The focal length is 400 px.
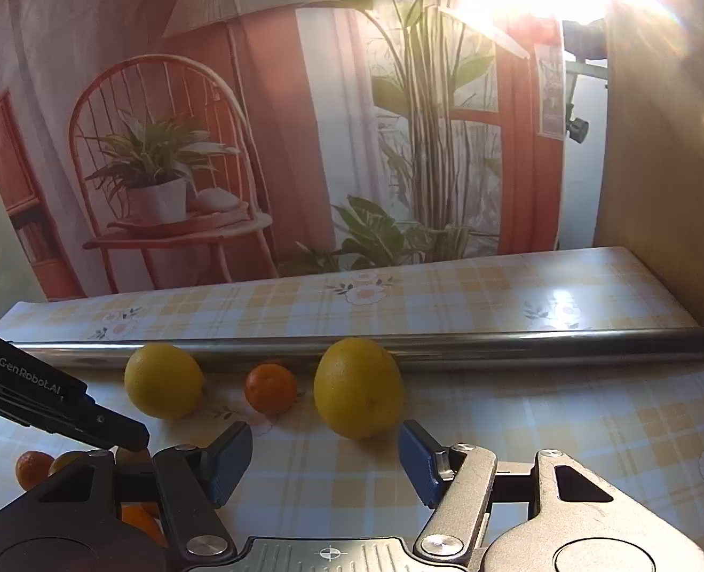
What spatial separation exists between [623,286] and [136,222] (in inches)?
32.15

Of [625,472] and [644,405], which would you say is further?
[644,405]

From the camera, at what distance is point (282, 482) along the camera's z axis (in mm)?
214

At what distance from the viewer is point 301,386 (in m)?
0.281

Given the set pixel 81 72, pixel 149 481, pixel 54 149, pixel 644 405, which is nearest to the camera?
pixel 149 481

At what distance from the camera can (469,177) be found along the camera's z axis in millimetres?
584

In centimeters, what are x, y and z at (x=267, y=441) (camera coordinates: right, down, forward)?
(-5.5, 10.1, 24.2)

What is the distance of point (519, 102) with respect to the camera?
512 millimetres

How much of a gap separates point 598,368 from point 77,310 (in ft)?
1.892

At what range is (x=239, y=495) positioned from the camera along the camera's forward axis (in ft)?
0.683

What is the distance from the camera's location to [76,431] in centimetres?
15.2

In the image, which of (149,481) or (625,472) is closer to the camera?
(149,481)

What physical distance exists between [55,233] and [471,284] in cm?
89.7

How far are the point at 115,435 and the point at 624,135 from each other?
54.6cm

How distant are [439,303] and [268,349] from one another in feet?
0.517

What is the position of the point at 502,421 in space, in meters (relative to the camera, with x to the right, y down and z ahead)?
(0.098, 0.084, 0.232)

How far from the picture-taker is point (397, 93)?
54.1cm

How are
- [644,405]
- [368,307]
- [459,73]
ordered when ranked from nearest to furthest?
1. [644,405]
2. [368,307]
3. [459,73]

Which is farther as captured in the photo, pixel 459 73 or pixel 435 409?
pixel 459 73

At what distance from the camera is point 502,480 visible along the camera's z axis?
8.3cm

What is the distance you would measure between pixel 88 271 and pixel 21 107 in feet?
1.436

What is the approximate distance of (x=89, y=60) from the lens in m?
0.530

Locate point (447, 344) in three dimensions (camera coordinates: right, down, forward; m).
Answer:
(0.065, 0.039, 0.265)
